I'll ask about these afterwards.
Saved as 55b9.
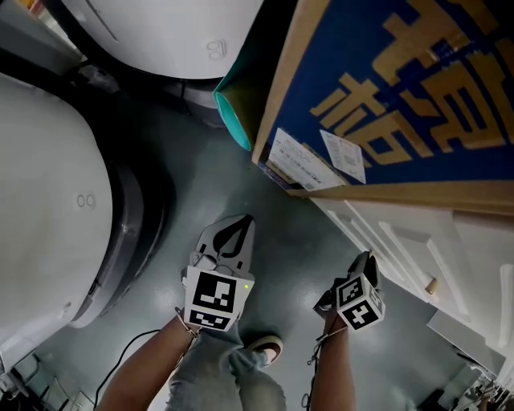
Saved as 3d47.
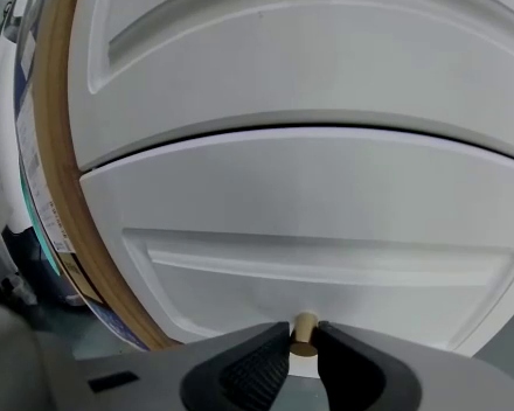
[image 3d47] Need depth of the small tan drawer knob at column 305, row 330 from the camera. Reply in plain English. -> It's roughly 9.1 cm from the lens.
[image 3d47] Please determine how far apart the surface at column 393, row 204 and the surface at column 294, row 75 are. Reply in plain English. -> Straight line: 6.3 cm.
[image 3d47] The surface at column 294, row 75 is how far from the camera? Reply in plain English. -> Estimated at 5.7 cm.
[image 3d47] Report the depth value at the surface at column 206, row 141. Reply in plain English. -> Maybe 8.0 cm.
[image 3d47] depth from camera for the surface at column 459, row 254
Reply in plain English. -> 5.3 cm from the camera.
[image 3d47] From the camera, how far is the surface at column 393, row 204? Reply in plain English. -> I'd estimate 6.0 cm.
